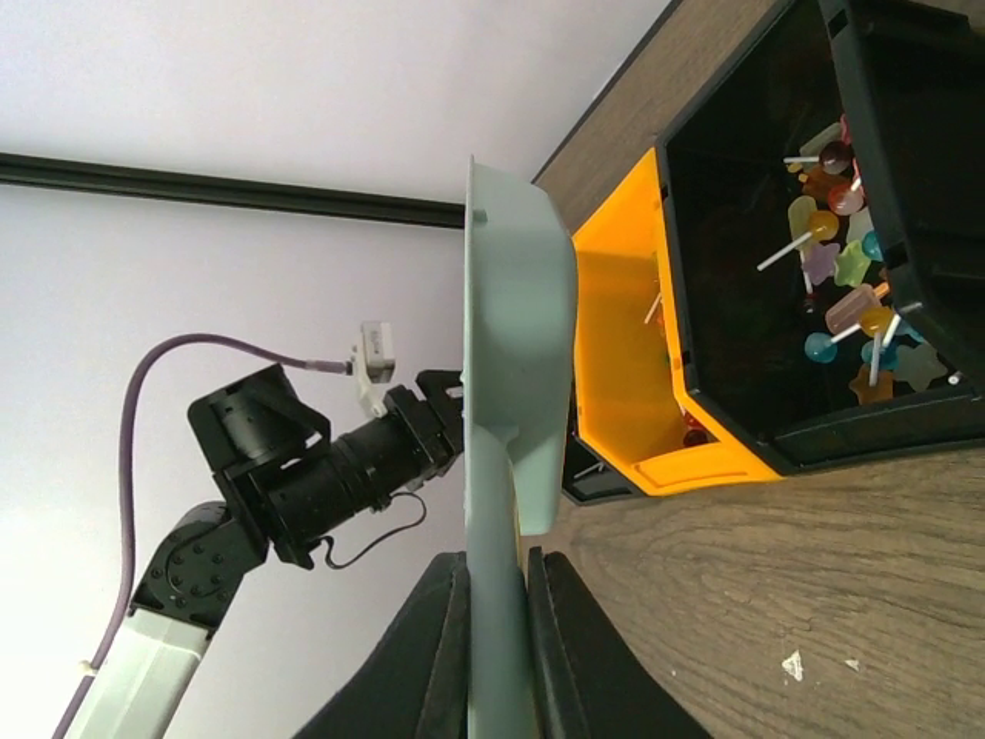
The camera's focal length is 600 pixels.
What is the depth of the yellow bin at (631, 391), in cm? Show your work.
True size ≈ 18.2 cm
Opposite edges: (588, 220), (692, 489)
Size in pixels = √((692 - 588)² + (489 - 220)²) = 288 px
Depth = focal length · true size / size in pixels = 600 · 18.2 / 288 = 37.9 cm
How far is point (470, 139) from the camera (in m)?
0.701
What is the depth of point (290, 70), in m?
0.581
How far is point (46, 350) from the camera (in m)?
0.729
